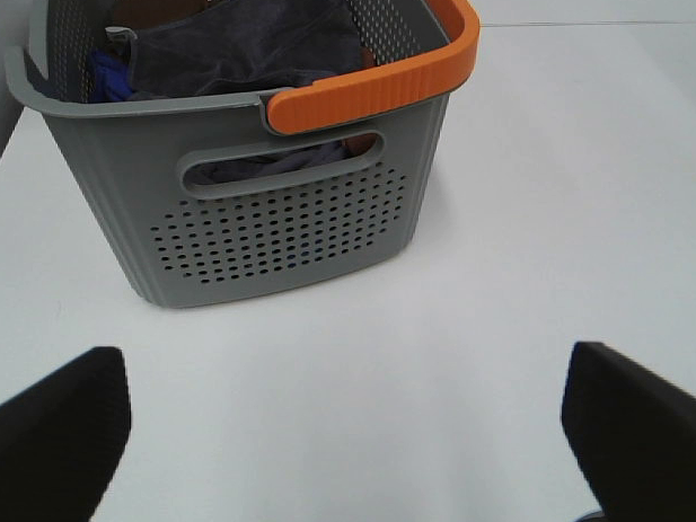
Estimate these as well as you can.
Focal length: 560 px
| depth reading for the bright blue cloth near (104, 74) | 48.4 cm |
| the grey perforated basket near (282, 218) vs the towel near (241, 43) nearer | the grey perforated basket |
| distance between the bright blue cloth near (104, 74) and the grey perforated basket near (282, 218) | 25.2 cm |
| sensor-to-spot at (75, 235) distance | 46.5 cm |
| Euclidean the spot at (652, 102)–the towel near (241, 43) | 44.3 cm |
